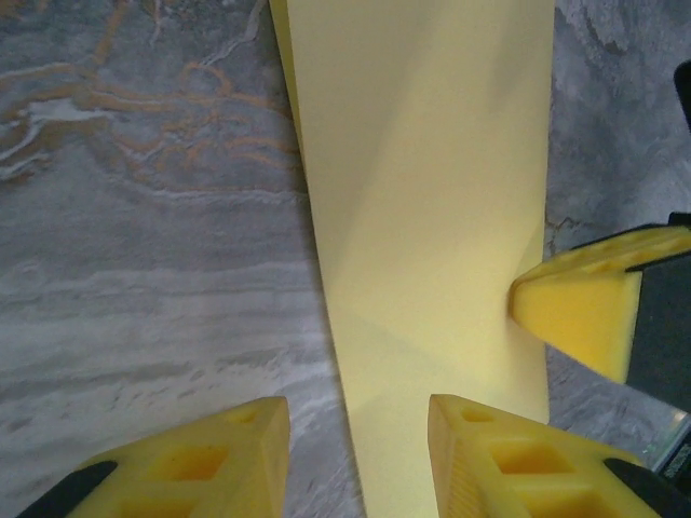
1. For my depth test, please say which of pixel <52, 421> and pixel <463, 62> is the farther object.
pixel <463, 62>
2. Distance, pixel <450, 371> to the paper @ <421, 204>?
5.8 cm
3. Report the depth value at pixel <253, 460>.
6.5 cm
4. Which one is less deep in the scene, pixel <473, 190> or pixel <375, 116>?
pixel <375, 116>
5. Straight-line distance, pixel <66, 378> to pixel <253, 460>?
3.8 cm
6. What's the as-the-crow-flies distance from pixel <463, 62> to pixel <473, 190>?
3.7 cm
